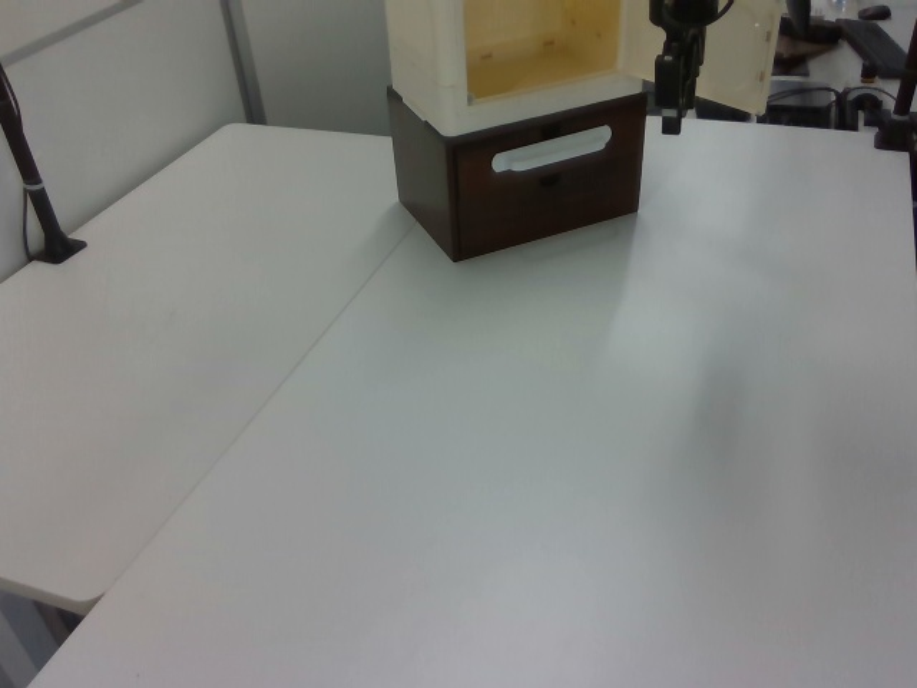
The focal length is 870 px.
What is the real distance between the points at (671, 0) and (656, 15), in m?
0.03
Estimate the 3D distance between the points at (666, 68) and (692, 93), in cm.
12.6
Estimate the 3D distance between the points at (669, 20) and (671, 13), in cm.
0.8
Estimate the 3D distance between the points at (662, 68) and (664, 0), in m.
0.07
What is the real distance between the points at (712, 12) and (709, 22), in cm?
1.0
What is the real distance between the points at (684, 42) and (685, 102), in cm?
12.4
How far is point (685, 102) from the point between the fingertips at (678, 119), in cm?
3.4
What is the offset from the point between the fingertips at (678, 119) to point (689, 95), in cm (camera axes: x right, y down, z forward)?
1.7, -3.2, 1.0
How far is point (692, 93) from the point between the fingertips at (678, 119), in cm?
3.9
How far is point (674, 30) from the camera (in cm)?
95.2
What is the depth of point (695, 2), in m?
0.93
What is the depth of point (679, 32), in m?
0.95
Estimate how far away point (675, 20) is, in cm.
94.5
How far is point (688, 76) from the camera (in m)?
0.98
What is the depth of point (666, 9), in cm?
94.3
